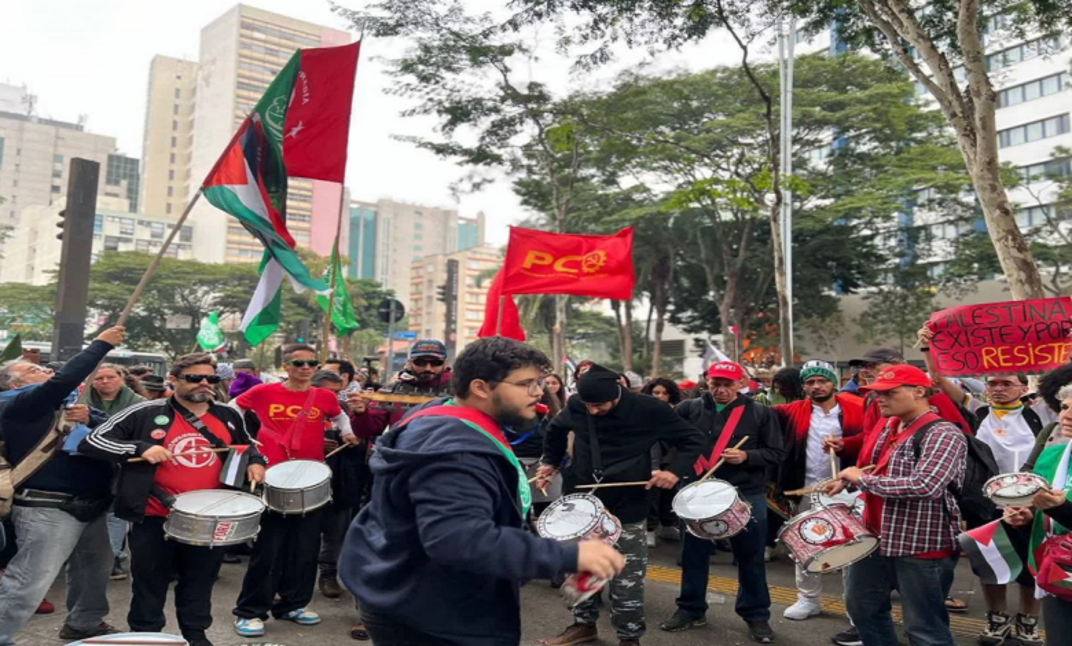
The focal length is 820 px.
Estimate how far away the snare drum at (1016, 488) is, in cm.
365.0
